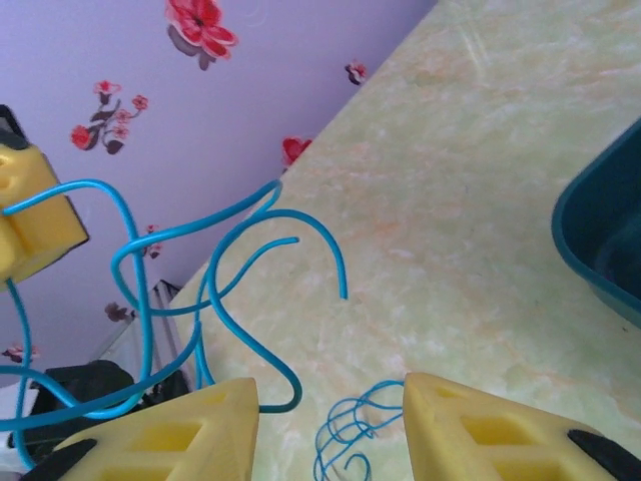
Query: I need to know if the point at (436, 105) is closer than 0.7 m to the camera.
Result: Yes.
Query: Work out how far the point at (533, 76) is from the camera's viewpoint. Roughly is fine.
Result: 0.41 m.
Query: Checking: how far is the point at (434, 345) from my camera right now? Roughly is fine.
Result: 0.31 m.
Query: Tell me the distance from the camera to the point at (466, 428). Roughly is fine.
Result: 0.07 m.
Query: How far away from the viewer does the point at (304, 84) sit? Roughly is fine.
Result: 0.66 m.
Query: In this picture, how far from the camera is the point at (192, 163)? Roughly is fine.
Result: 0.62 m.
